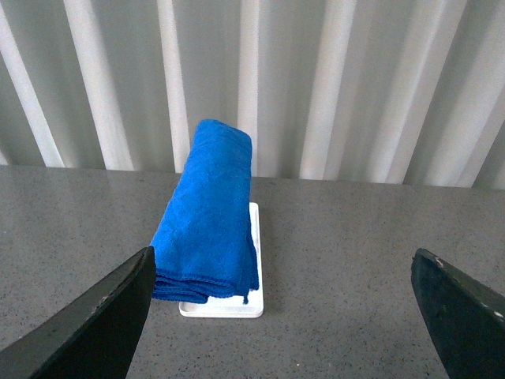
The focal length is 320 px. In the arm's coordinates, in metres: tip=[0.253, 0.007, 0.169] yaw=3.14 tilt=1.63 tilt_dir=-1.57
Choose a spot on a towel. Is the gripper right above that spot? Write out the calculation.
Towel: at (208, 217)
Spot straight below the gripper: below the picture
Gap right in the picture: about -0.051 m
Gap up in the picture: about 0.210 m
Picture right, in the arm's axes = (cos(yaw), sin(yaw)) = (cos(3.14), sin(3.14)) = (-1.000, 0.002)
Picture up, in the arm's axes = (-sin(yaw), cos(yaw)) = (-0.002, -1.000)
Move = gap right * picture right + gap up * picture up = -0.051 * (-1.000, 0.002) + 0.210 * (-0.002, -1.000) = (0.051, -0.210) m
New position = tip + move = (0.253, 0.007) + (0.051, -0.210) = (0.304, -0.203) m
Distance to move = sqrt(0.051^2 + (-0.210)^2) = 0.216 m
Lined up (within 0.02 m)? 0.216 >= 0.02, so no
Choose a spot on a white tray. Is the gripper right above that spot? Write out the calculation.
White tray: at (225, 304)
Spot straight below the gripper: below the picture
Gap right in the picture: about -0.036 m
Gap up in the picture: about 0.221 m
Picture right, in the arm's axes = (cos(yaw), sin(yaw)) = (cos(3.14), sin(3.14)) = (-1.000, 0.002)
Picture up, in the arm's axes = (-sin(yaw), cos(yaw)) = (-0.002, -1.000)
Move = gap right * picture right + gap up * picture up = -0.036 * (-1.000, 0.002) + 0.221 * (-0.002, -1.000) = (0.036, -0.221) m
New position = tip + move = (0.253, 0.007) + (0.036, -0.221) = (0.289, -0.214) m
Distance to move = sqrt(0.036^2 + (-0.221)^2) = 0.224 m
Lined up (within 0.02 m)? 0.224 >= 0.02, so no
